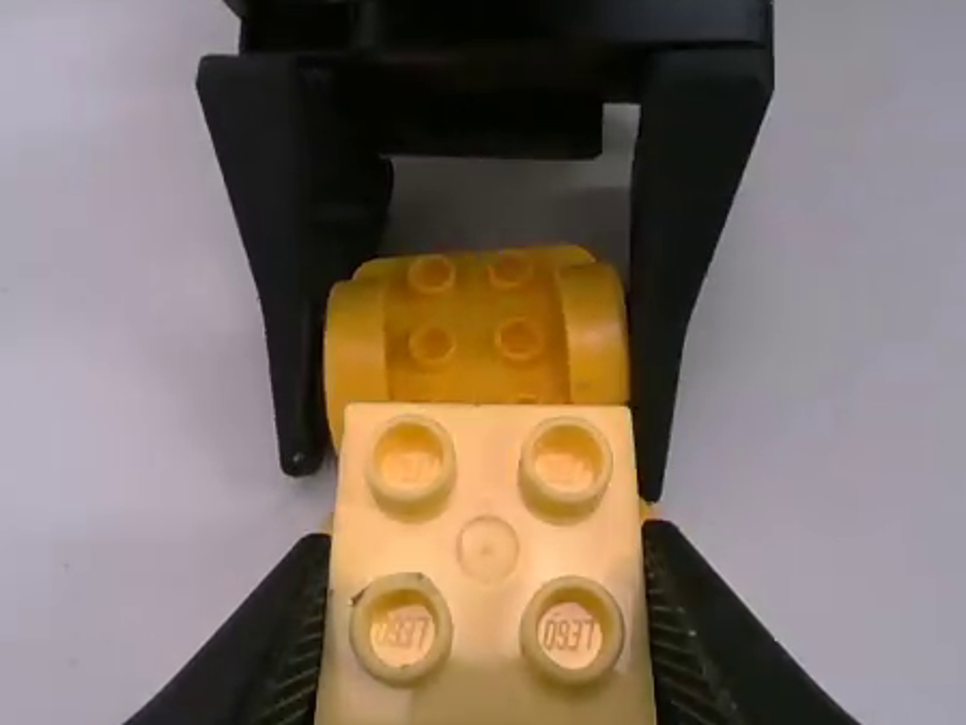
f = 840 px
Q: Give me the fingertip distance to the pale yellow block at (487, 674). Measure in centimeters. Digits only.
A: 1.6
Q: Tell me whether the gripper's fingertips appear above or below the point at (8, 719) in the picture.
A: above
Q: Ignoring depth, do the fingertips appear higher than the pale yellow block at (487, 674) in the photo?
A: yes
